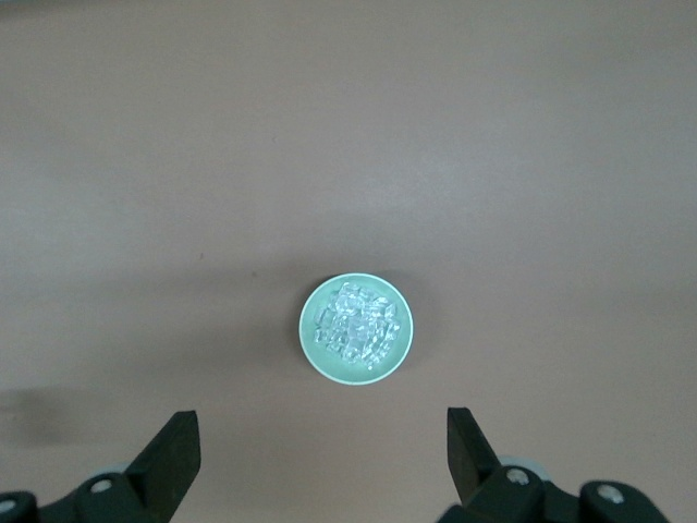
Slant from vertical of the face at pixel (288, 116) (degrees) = 90
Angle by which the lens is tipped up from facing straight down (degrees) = 5
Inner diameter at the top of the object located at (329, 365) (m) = 0.13
